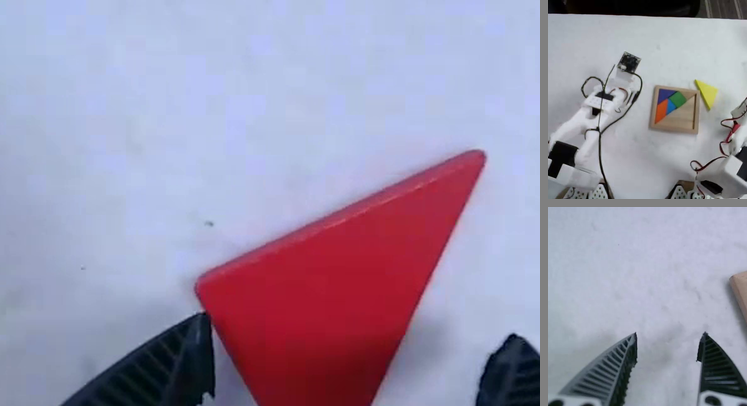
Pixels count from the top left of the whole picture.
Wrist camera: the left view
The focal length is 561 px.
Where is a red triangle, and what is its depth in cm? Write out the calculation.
Location: (346, 291)
Edge pixels: (242, 255), (405, 332)
Span in the image = √((405 - 242)² + (332 - 255)²) = 180 px
Physical span ≈ 4.1 cm
Depth = focal length × physical span / span in the image = 561 × 4.1 / 180 = 12.8 cm
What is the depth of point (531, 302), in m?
0.131
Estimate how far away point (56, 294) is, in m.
0.140
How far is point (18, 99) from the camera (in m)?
0.126
